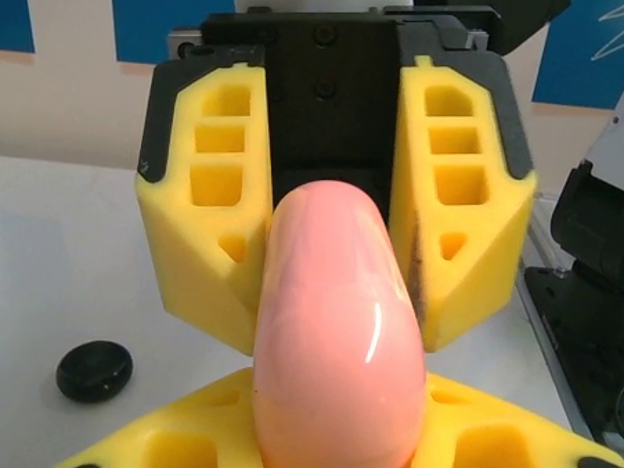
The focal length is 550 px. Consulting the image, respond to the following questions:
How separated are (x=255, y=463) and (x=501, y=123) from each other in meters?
0.09

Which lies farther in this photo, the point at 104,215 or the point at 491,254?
the point at 104,215

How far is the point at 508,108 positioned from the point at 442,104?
0.01 metres

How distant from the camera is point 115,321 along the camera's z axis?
0.45m

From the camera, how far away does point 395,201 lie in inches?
5.30

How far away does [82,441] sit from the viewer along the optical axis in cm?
35.2

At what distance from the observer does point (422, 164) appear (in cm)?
10.9

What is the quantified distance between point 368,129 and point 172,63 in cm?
5.9

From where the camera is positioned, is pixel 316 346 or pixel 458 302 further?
pixel 458 302

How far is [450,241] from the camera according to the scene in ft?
0.33

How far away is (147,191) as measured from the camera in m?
0.11

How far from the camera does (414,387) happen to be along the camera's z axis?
2.54 inches

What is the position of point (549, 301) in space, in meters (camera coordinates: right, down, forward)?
(0.221, 0.062, 0.500)

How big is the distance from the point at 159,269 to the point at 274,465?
57mm

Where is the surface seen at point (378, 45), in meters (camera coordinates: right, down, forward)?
(0.018, -0.050, 0.141)

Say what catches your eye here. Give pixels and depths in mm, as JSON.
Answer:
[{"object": "black disc", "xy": [94, 370], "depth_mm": 380}]

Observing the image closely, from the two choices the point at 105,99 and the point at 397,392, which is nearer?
the point at 397,392

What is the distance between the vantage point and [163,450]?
0.07 metres
